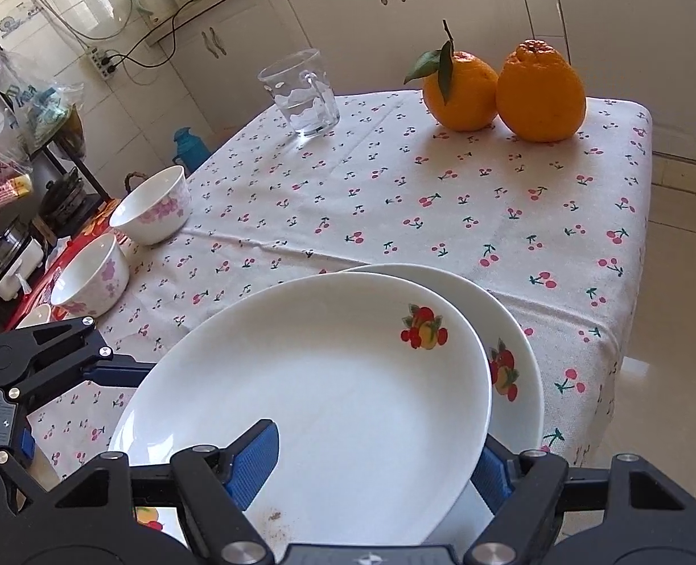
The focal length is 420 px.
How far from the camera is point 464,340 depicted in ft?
0.486

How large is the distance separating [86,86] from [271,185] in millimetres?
1616

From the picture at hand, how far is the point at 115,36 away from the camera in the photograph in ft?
4.708

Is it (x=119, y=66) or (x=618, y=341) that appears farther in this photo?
(x=119, y=66)

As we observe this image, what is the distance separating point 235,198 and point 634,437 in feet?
2.413

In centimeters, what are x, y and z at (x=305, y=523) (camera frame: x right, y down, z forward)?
(-1.6, 8.7, 13.5)

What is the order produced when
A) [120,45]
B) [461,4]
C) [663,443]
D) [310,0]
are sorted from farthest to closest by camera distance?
[120,45] → [310,0] → [461,4] → [663,443]

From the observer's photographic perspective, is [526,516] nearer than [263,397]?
Yes

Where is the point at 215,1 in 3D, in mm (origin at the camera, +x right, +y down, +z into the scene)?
(-492, -1050, 1261)

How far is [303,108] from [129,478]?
470 millimetres

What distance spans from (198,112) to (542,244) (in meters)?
2.024

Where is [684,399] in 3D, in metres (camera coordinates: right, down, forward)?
(0.619, 0.197, 0.576)

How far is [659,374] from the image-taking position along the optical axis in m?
0.633

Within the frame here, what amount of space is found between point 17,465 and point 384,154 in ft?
1.281

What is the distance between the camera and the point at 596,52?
791mm

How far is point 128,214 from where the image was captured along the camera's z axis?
1.556 feet

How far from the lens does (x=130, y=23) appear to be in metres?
1.467

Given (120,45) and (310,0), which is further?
(120,45)

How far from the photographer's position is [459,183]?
33.3 centimetres

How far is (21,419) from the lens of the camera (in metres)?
0.163

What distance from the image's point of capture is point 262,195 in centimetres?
44.3

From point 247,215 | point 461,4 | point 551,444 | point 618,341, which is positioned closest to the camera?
point 551,444

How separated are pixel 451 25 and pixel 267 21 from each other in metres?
0.670
